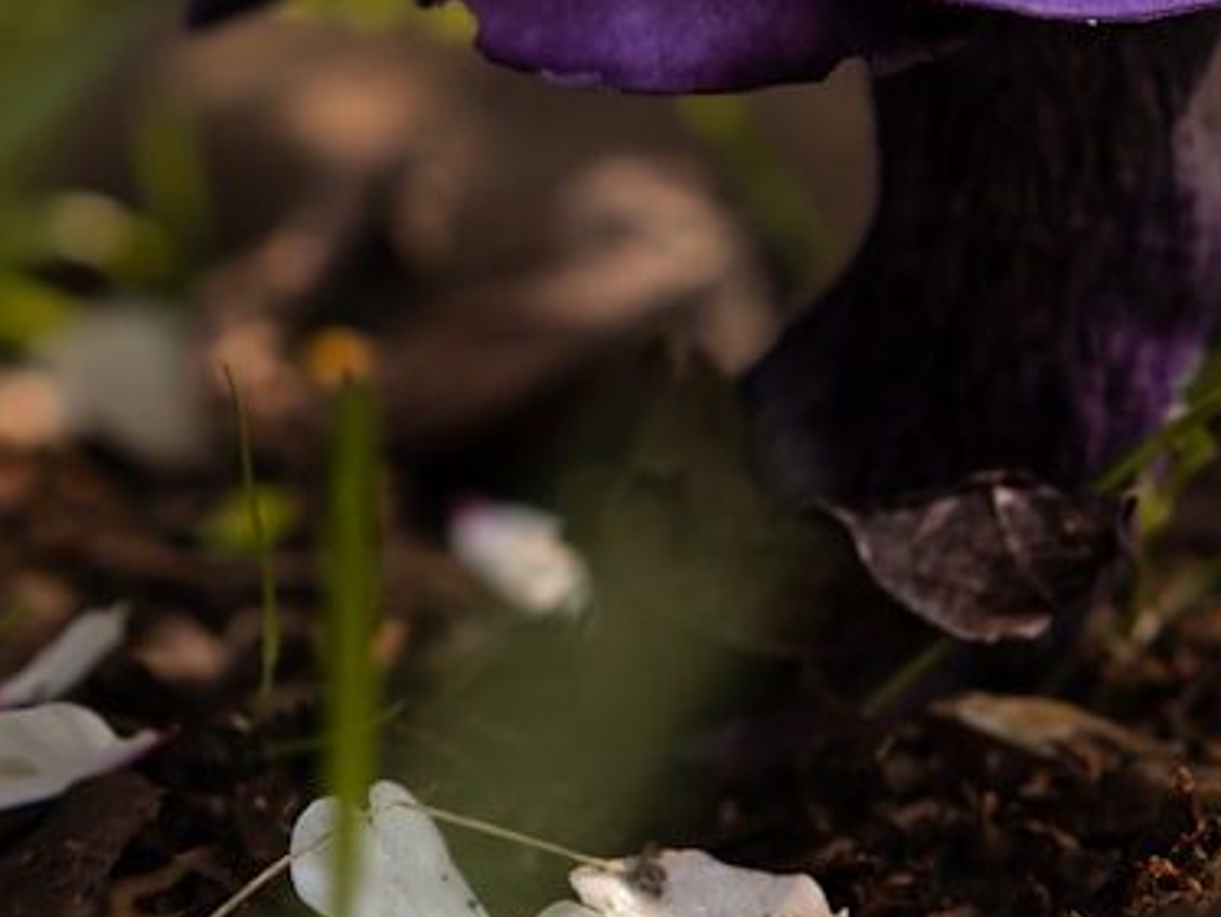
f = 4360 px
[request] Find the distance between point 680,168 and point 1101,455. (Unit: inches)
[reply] About 3.2 in.
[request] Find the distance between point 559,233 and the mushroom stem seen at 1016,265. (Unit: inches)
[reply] About 3.0 in.
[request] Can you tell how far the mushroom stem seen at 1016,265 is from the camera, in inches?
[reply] About 8.0 in.
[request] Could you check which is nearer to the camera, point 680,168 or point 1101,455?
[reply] Point 1101,455.
